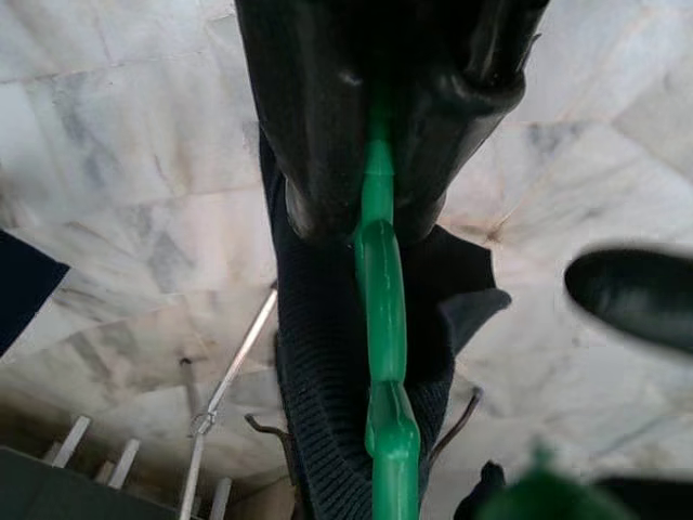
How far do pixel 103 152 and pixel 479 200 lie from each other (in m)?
0.767

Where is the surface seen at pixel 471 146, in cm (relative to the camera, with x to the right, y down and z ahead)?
(1.8, -1.8, 6.4)

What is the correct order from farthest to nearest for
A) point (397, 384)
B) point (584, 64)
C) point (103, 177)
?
1. point (103, 177)
2. point (584, 64)
3. point (397, 384)

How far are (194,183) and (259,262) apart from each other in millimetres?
230

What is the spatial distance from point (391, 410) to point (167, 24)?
2.742 ft

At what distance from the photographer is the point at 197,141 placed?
32.92 inches

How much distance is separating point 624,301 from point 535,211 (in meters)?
0.871

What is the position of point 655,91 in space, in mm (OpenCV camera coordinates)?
(542, -309, 753)

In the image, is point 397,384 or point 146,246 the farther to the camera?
point 146,246

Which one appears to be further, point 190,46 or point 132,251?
point 132,251

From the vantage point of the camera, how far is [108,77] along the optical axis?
0.768 metres

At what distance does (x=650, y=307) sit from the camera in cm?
10.9

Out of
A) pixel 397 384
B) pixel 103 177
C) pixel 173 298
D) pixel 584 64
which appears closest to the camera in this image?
pixel 397 384

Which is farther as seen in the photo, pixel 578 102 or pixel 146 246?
pixel 146 246

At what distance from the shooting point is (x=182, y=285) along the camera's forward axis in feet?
3.476

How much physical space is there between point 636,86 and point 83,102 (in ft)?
3.266

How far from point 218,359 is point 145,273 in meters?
0.334

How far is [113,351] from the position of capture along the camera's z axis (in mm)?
1224

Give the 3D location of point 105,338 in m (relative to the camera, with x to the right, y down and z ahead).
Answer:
(-0.673, 0.198, 1.192)

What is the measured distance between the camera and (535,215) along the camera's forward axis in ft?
3.000

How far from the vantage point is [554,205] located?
0.899m

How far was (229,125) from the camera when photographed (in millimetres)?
815

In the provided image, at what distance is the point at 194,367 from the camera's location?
1.258m
